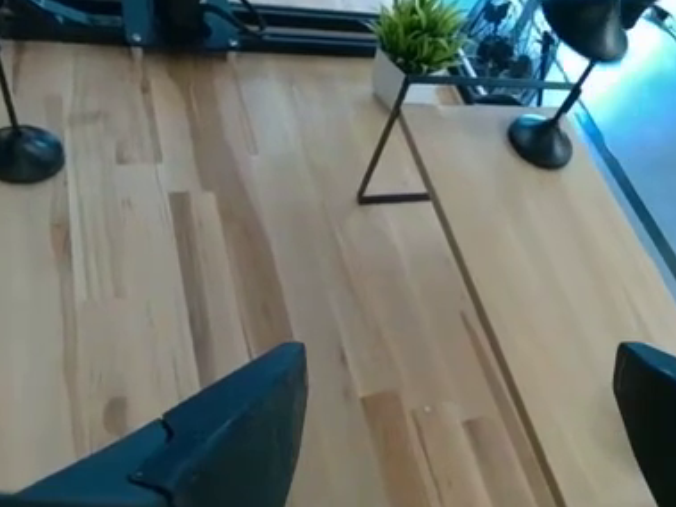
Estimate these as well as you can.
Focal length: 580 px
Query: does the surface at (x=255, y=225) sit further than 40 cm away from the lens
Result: yes
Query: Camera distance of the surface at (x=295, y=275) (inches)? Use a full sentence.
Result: The surface at (x=295, y=275) sits 23.2 in from the camera.
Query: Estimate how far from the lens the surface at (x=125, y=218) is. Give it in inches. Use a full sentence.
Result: From the viewpoint of this photo, the surface at (x=125, y=218) is 23.0 in away.
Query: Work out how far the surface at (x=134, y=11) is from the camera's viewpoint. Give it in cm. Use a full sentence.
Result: The camera sees the surface at (x=134, y=11) at a depth of 71.4 cm.
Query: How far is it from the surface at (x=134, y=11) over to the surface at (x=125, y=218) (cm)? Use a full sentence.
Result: The vector from the surface at (x=134, y=11) to the surface at (x=125, y=218) has a length of 28.2 cm.
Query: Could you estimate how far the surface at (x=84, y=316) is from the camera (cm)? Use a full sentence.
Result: The camera is separated from the surface at (x=84, y=316) by 52.1 cm.
